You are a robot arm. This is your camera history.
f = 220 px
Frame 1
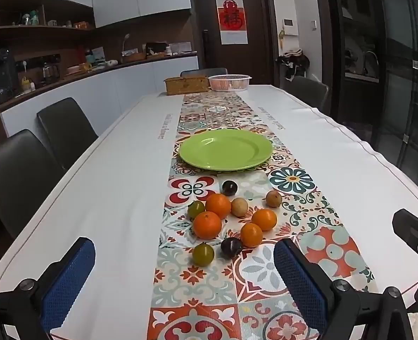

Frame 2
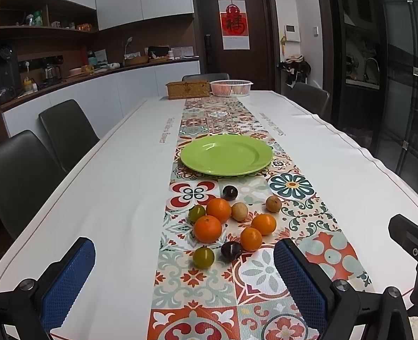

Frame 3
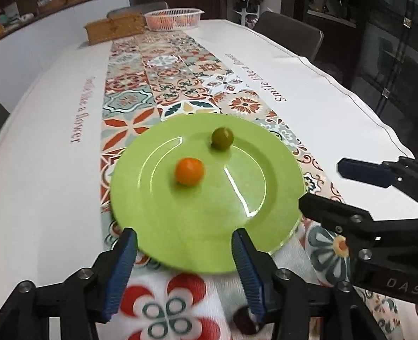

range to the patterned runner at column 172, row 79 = 43.0 centimeters
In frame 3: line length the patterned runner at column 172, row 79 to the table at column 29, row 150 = 32.4 centimeters
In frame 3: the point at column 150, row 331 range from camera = 14.4 centimeters
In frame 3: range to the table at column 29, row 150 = 29.0 centimeters
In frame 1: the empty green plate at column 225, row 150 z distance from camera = 52.4 centimeters
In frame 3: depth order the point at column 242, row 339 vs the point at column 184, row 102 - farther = the point at column 184, row 102
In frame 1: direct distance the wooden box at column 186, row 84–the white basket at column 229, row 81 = 25.0 centimeters
